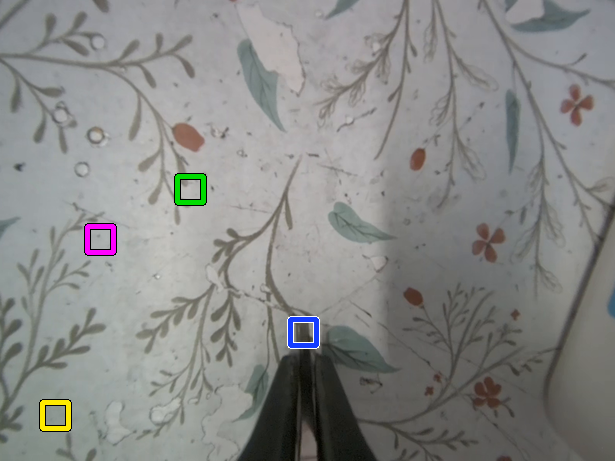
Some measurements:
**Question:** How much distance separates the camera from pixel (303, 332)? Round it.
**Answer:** About 0.10 m

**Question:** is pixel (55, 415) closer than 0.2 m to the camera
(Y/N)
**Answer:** Y

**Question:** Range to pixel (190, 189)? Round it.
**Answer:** About 0.09 m

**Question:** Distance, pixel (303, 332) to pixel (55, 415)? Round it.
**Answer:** About 0.09 m

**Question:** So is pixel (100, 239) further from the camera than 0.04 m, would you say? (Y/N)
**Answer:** Y

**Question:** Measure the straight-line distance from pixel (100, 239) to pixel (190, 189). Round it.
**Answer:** About 0.04 m

